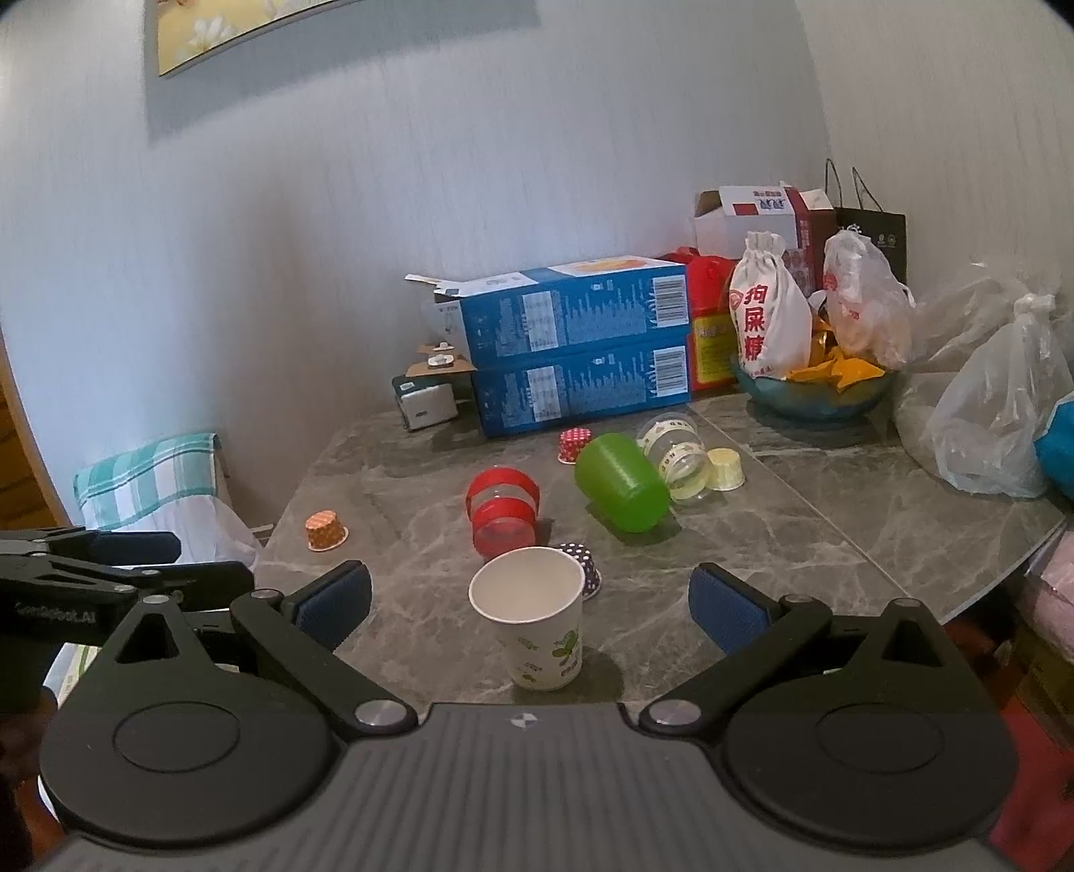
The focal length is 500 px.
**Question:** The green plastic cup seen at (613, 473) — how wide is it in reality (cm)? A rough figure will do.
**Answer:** 6 cm

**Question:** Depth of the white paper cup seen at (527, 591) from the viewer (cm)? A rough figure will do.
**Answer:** 32 cm

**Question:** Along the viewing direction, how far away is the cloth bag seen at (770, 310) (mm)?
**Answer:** 549 mm

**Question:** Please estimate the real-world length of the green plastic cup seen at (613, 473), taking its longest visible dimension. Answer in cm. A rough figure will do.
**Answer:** 10 cm

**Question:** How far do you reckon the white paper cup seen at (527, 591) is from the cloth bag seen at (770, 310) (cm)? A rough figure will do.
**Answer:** 46 cm

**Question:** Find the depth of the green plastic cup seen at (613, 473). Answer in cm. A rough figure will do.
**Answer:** 45 cm

